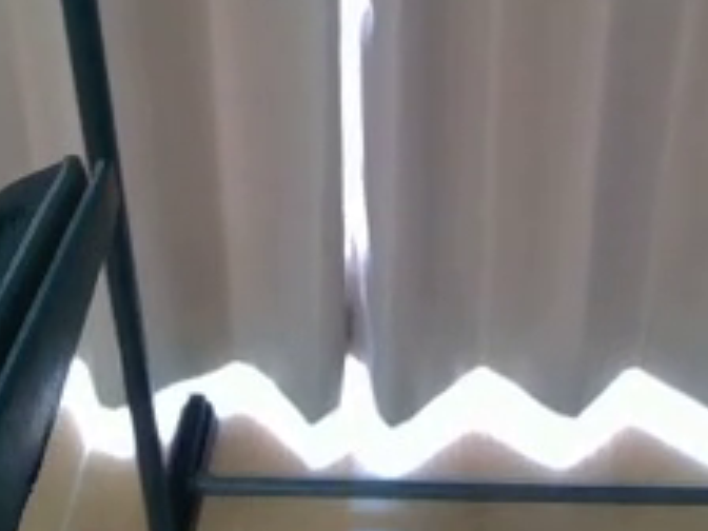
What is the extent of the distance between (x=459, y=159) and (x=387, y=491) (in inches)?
13.42

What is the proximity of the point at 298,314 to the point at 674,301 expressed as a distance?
373 mm

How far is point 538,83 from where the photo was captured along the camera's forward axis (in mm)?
869

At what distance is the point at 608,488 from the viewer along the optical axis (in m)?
1.027

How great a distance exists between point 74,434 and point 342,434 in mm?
278

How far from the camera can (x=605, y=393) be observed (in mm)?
1092

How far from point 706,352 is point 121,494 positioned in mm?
599

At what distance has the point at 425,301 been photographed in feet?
3.311

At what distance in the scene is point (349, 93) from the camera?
882 mm

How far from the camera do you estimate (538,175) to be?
0.921 m

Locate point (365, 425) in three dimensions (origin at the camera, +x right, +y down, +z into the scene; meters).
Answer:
(0.009, 0.163, 1.090)

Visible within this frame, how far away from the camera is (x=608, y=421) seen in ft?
3.581

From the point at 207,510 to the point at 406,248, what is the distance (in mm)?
326

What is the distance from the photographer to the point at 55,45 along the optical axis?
0.843 meters

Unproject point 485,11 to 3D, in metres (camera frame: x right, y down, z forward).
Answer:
(0.105, -0.211, 0.840)

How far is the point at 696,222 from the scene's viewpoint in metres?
0.956

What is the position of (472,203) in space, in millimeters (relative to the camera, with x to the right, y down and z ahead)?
(107, -60, 956)

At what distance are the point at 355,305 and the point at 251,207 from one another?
0.470ft
